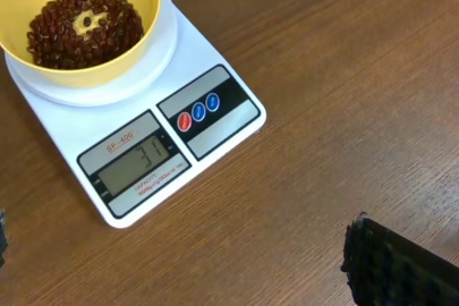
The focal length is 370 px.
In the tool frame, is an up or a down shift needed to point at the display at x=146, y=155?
down
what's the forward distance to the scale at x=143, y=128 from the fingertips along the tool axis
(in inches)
7.0 inches
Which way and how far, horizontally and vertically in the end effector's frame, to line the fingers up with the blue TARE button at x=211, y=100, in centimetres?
2.5 centimetres to the right, 5.7 centimetres down
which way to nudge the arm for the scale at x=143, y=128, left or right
left
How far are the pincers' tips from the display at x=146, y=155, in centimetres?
18.7 centimetres
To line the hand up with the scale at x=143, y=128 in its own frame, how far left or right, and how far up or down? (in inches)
1.1 inches to the left, 2.8 inches down
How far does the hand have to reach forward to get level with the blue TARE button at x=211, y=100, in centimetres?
20.2 centimetres
